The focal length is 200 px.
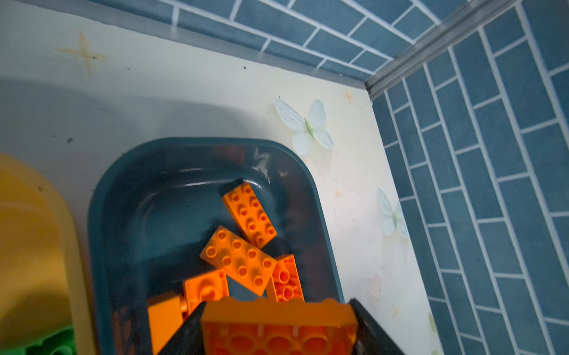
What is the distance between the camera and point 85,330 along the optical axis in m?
0.09

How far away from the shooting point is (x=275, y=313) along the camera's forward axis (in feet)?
0.24

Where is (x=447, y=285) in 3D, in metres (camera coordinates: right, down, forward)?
(0.346, 0.180, 0.407)

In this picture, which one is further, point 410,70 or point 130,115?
point 410,70

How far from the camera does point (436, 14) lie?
1.038ft

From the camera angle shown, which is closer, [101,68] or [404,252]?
[101,68]

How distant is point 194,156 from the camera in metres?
0.15

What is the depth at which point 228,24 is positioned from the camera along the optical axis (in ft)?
0.82

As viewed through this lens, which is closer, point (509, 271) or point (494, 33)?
point (494, 33)

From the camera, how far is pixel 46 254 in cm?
12.5

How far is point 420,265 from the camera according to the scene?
0.44 metres

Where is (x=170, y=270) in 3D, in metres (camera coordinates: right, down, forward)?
(-0.088, 0.061, 0.163)

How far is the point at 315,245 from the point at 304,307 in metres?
0.11

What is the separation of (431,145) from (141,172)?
0.46 metres

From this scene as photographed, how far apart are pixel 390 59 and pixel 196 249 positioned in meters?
0.47

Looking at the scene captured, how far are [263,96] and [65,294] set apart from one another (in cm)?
25.1

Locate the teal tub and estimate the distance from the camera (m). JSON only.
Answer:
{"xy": [132, 199], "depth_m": 0.154}

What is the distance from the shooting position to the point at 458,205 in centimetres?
36.8
